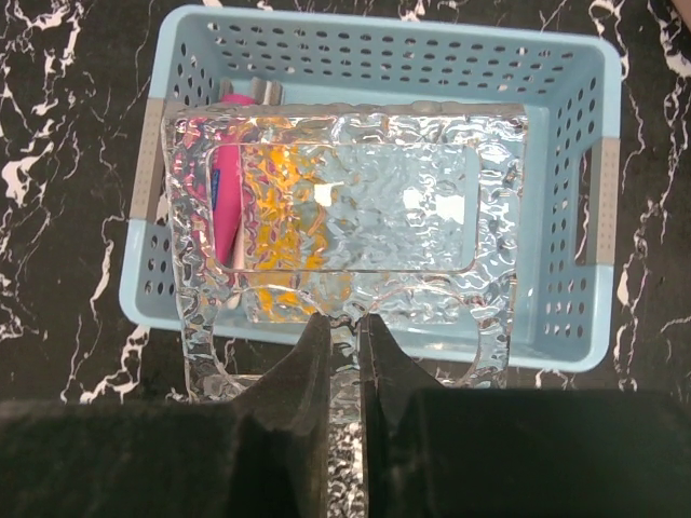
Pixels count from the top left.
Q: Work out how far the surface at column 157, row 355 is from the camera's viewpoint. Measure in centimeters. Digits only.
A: 36.8
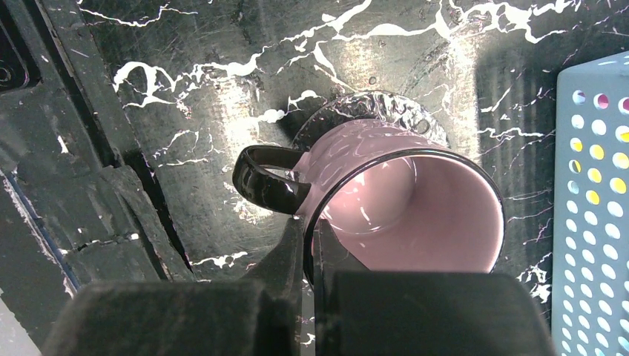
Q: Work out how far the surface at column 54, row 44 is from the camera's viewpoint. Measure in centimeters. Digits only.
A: 18.7
